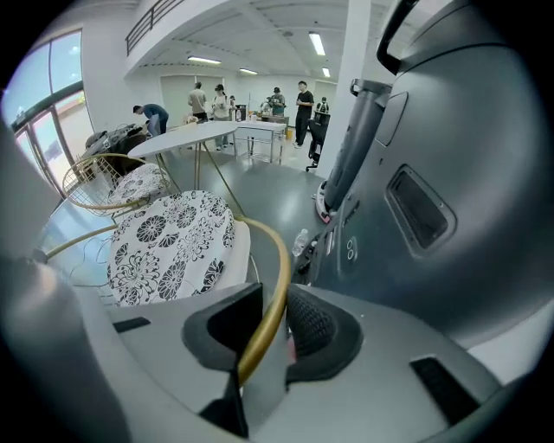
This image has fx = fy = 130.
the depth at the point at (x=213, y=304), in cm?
Depth: 6 centimetres.
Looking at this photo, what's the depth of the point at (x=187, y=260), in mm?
The point at (x=187, y=260) sits about 269 millimetres away.
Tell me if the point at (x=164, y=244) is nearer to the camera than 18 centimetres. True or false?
false
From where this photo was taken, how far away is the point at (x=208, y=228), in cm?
Estimated at 33 centimetres.
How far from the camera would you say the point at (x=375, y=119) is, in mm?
The camera is 201 millimetres from the point at (x=375, y=119).
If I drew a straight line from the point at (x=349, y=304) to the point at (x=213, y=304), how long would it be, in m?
About 0.08 metres apart.
